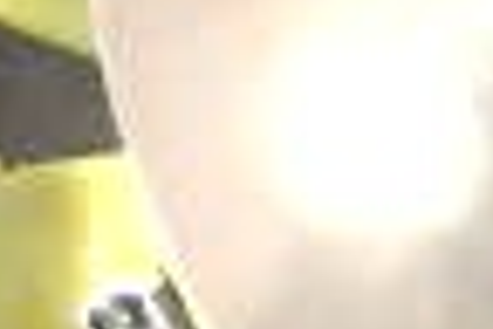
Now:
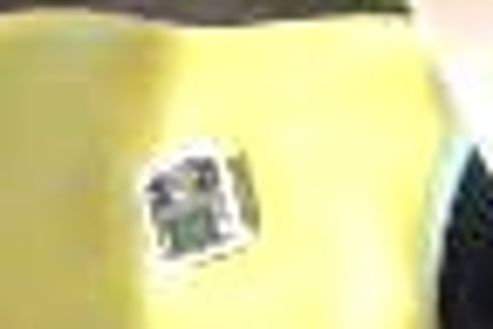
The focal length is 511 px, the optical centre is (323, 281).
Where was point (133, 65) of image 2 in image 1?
[47, 216]
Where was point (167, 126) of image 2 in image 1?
[93, 269]
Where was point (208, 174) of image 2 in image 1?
[140, 311]
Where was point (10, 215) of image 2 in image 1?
out of view
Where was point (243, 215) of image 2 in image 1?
out of view
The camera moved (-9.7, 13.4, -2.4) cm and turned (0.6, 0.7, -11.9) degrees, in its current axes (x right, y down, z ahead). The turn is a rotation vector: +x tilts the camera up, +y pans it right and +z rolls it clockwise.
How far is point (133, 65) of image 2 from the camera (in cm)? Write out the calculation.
Match in image 1: (47, 216)
Lens distortion: too large to triangulate
Estimated depth ~ 62.3 cm
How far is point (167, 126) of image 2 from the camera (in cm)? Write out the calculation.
Match in image 1: (93, 269)
Lens distortion: too large to triangulate
Estimated depth ~ 69.8 cm
